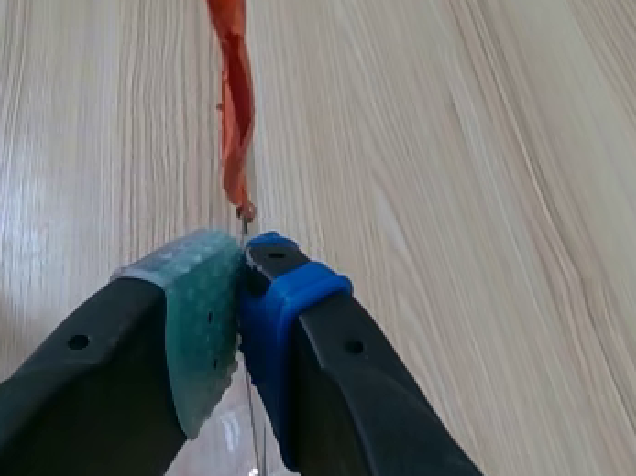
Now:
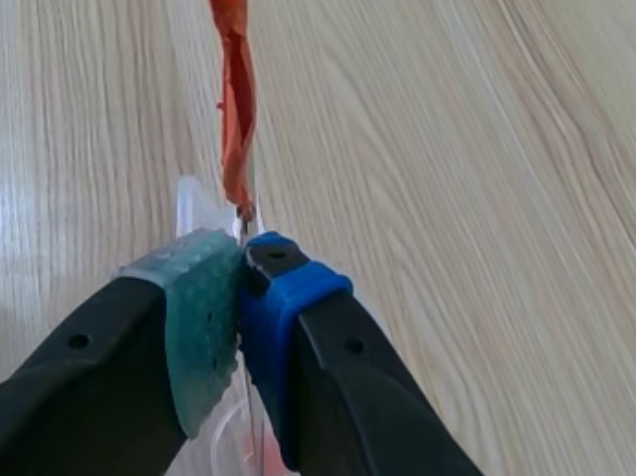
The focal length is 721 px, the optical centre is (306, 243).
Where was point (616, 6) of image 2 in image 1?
[621, 169]
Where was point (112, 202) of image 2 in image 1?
hidden
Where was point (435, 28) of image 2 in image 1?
[467, 169]
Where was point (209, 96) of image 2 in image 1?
[272, 204]
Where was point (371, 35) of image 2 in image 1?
[413, 168]
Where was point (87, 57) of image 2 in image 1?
[171, 156]
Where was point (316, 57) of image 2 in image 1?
[365, 182]
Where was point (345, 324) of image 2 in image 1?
on the gripper
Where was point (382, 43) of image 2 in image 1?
[421, 176]
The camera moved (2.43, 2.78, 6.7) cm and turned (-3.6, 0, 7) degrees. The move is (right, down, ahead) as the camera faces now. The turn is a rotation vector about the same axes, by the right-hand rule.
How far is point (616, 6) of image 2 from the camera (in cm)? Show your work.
In image 1: (621, 169)
Lens distortion: small
Without the rotation = (621, 169) rotated by (3.6, 0, -7) degrees = (610, 85)
Disparity in y = 85 - 6 = 79 px
Pixels from centre = 85 - 243 = -158 px
Depth = (focal length · move down - pixels from centre · move ahead) / disparity = (721 · 2.78 - (-158) · 6.7) / 79 = (2004.38 - (-1058.6)) / 79 = 3062.98 / 79 = 38.8 cm
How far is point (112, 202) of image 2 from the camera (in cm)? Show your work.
In image 1: hidden, so can't triangulate
Depth by eye ≈ 34.5 cm
